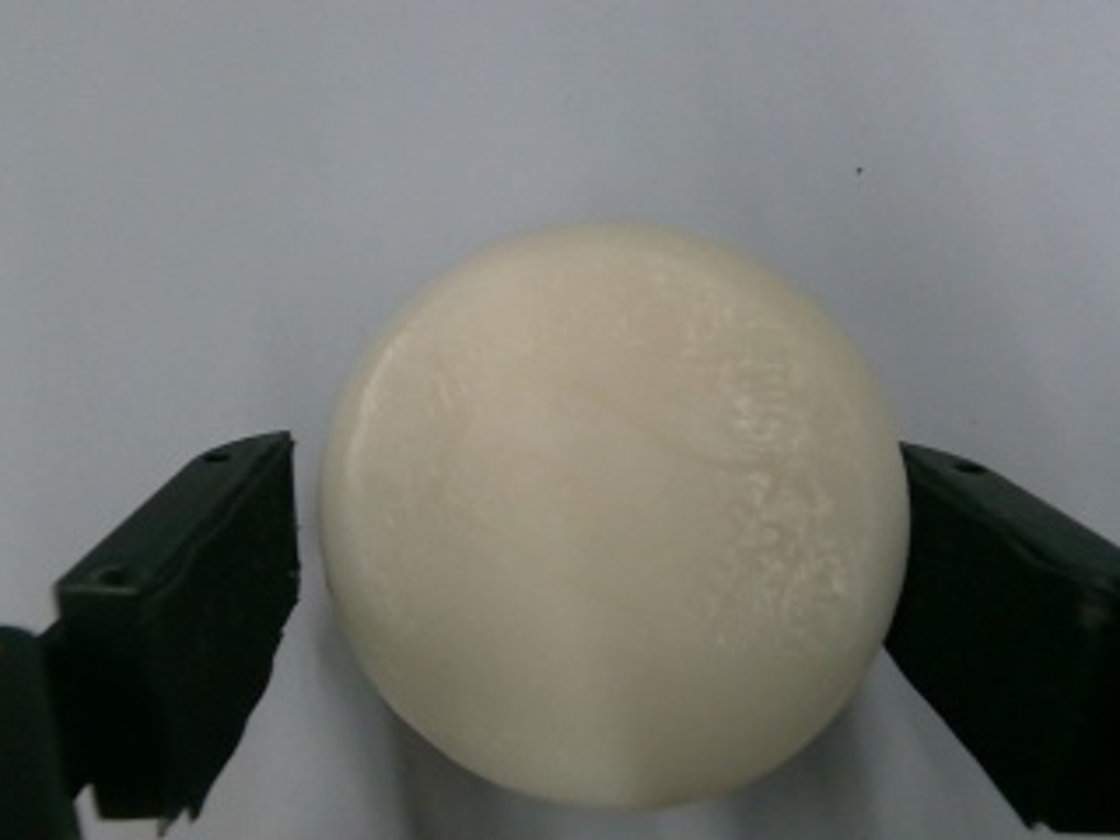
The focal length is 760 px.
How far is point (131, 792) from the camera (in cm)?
6.4
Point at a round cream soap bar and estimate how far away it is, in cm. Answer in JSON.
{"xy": [614, 481], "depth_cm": 7.6}
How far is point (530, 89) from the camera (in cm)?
12.4
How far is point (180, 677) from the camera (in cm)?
6.4
